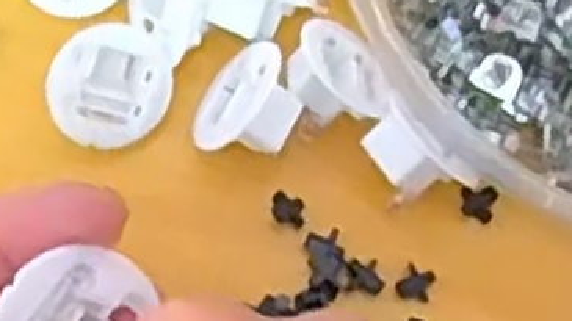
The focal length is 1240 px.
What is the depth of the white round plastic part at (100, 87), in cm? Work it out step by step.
Edges: (44, 86), (172, 86)
Real size ≈ 3.4 cm
Size in pixels = 172 - 44 = 128 px
Depth = focal length · real size / size in pixels = 1240 · 3.4 / 128 = 32.9 cm
